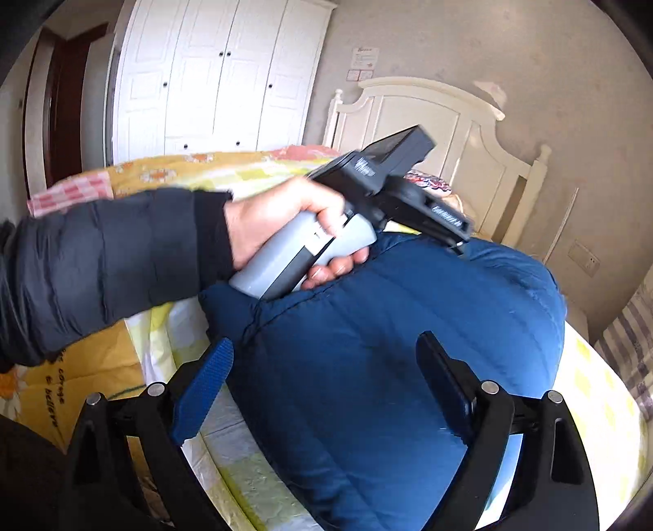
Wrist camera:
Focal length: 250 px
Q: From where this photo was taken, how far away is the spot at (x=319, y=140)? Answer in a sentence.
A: It's roughly 1756 mm from the lens.
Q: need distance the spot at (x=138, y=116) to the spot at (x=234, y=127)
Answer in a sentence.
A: It comes to 652 mm.
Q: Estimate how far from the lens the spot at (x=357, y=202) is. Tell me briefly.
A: 196 mm or so.
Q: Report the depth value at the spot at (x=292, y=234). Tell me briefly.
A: 184 mm, roughly.
